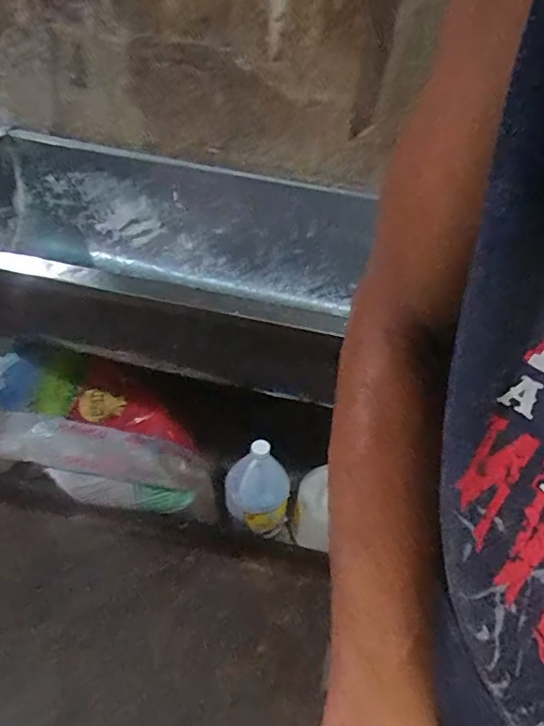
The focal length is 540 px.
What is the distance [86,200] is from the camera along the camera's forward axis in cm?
124.3

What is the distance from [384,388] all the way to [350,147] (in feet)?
2.98

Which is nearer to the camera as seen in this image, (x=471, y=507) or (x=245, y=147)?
(x=471, y=507)

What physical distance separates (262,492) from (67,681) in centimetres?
54.7

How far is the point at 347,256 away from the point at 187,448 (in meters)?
0.57

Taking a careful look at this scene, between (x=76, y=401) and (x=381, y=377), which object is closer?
(x=381, y=377)

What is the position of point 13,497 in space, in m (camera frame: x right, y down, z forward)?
(-0.591, 0.307, 1.244)

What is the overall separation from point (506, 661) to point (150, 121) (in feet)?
4.05

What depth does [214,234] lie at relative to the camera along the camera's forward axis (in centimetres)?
121.1

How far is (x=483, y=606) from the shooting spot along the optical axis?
0.833ft

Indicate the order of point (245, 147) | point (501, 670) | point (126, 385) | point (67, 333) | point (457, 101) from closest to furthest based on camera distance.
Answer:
point (457, 101)
point (501, 670)
point (67, 333)
point (245, 147)
point (126, 385)

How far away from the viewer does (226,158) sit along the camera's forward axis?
3.781ft

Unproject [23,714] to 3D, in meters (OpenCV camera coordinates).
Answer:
(-0.488, 0.689, 1.080)

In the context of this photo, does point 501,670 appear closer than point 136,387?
Yes

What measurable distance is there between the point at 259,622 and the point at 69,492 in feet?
1.68

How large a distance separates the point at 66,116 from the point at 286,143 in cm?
52.0

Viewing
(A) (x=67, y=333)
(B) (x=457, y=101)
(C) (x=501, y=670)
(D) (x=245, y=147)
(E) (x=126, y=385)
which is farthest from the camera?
(E) (x=126, y=385)

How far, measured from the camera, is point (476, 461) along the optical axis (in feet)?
0.78

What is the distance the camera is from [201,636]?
3.927 feet

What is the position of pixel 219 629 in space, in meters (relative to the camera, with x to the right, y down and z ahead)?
(-0.116, 0.589, 1.208)

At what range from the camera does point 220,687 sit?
45.45 inches

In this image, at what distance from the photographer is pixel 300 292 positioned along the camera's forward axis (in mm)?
1225

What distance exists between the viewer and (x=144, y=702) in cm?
112.5
